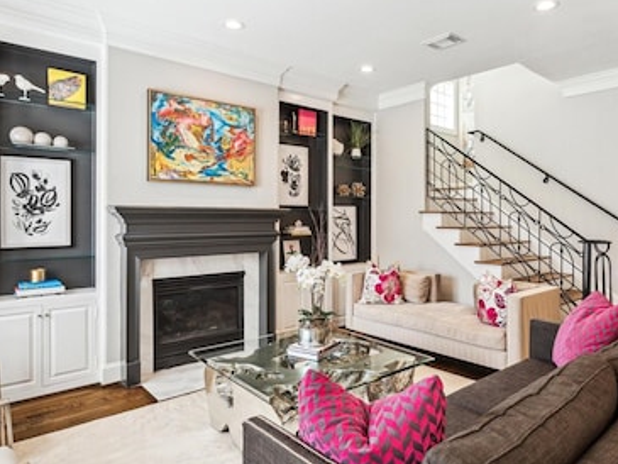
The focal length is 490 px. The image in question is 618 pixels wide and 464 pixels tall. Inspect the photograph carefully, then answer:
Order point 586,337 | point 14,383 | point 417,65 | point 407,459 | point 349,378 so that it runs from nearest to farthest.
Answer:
point 407,459 < point 586,337 < point 349,378 < point 14,383 < point 417,65

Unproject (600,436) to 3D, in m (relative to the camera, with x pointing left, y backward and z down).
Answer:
(-0.86, -1.38, 0.60)

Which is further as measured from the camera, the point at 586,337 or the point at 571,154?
the point at 571,154

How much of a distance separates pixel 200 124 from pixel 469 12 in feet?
7.69

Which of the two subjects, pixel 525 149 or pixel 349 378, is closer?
pixel 349 378

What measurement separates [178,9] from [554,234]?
4.38 m

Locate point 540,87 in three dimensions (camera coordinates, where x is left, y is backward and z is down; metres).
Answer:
(-2.69, -5.47, -1.67)

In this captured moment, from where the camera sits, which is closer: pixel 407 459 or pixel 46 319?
pixel 407 459

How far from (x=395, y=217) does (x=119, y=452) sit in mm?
3828

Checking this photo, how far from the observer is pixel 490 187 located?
6.01 metres

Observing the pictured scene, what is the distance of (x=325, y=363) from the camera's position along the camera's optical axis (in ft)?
9.72

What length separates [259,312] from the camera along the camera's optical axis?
187 inches

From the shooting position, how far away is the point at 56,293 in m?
3.71

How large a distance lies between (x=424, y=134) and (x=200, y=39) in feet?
8.40

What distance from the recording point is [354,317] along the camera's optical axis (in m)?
5.02

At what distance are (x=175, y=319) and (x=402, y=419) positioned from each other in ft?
11.1

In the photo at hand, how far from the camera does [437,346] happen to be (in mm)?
4204

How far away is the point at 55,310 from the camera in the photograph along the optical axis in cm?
369

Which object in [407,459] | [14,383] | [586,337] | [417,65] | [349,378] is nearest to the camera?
[407,459]

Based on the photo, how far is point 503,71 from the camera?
598 cm

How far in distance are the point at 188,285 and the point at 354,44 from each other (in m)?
2.54

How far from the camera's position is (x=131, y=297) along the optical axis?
3.90m

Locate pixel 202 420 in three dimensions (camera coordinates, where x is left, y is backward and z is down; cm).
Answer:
(67, -317, 120)
